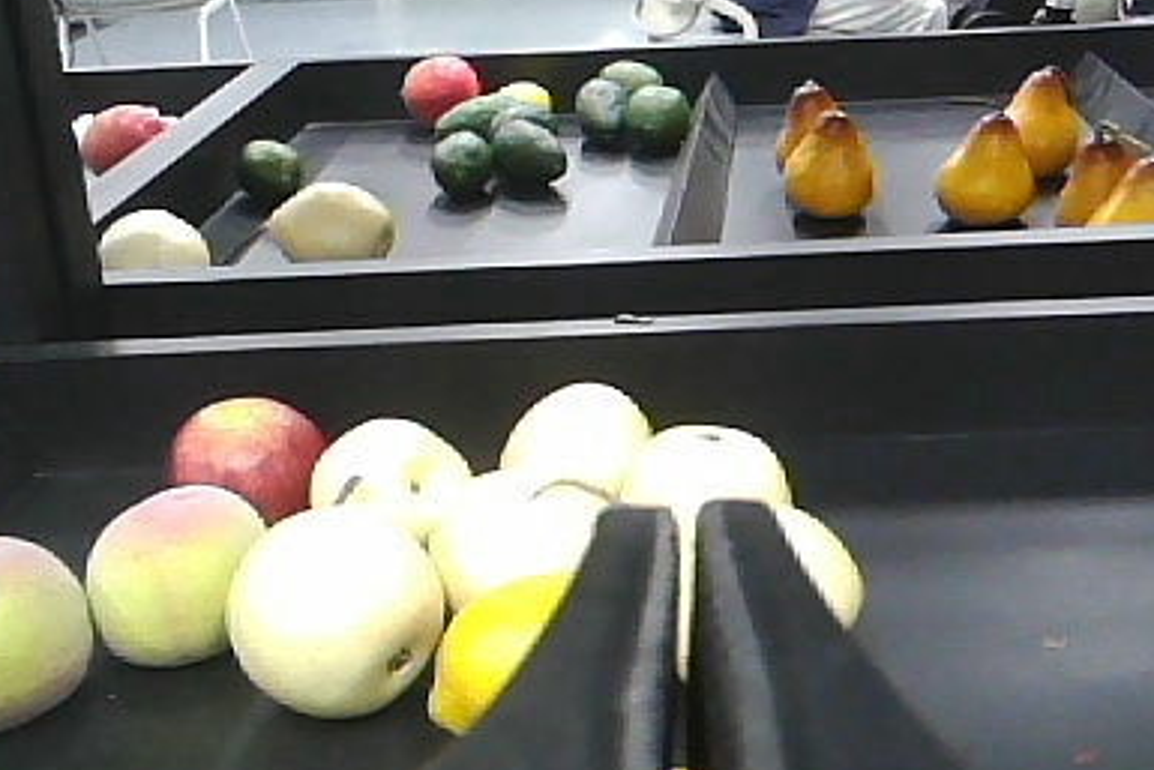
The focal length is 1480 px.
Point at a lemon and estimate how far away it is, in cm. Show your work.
Position in the image: (496, 630)
Endpoints: (432, 717), (533, 575)
Apparent size = sqrt((533 - 432)^2 + (717 - 575)^2) = 174 px
Real size ≈ 6.5 cm
Depth = focal length * real size / apparent size = 1480 * 6.5 / 174 = 55.3 cm
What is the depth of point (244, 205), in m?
1.314
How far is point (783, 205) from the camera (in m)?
1.259
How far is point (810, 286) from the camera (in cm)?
92.4
